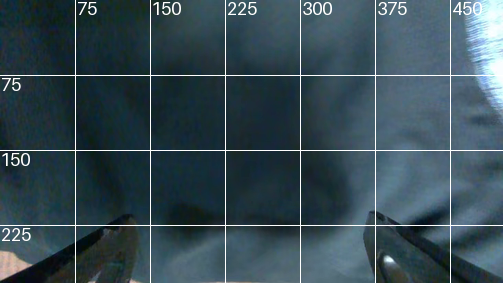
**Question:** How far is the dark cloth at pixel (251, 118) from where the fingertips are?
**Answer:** 4.9 centimeters.

